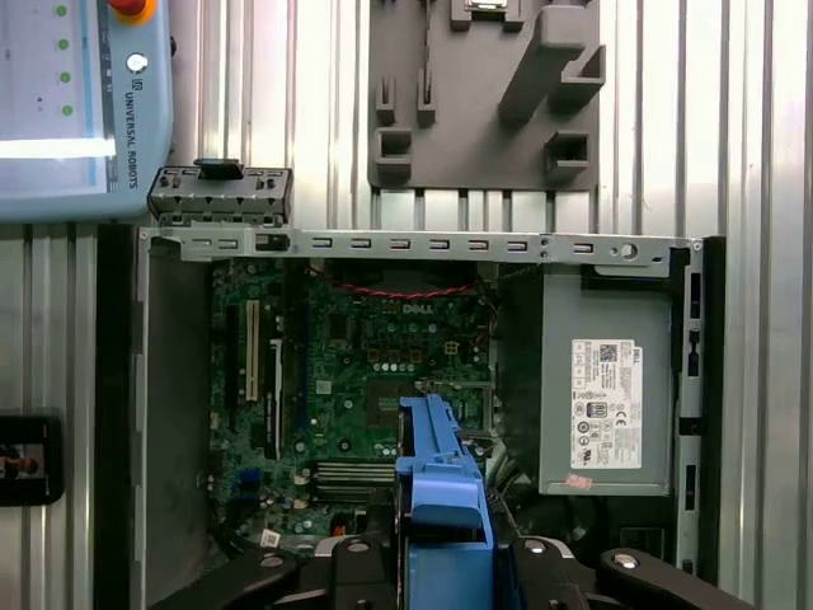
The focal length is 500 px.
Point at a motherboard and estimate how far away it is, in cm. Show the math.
Location: (318, 356)
Edges: (211, 401), (492, 407)
Span in pixels = sqrt((492 - 211)^2 + (407 - 401)^2) = 281 px
Real span ≈ 24.3 cm
Distance = focal length * real span / span in pixels = 500 * 24.3 / 281 = 43.2 cm
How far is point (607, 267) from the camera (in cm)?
28.6
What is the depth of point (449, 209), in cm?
45.3
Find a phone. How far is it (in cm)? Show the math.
Location: (32, 463)
Edges: (32, 416), (32, 505)
Span in pixels = 505 - 416 = 89 px
Real span ≈ 8.0 cm
Distance = focal length * real span / span in pixels = 500 * 8.0 / 89 = 44.9 cm
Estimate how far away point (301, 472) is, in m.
0.437
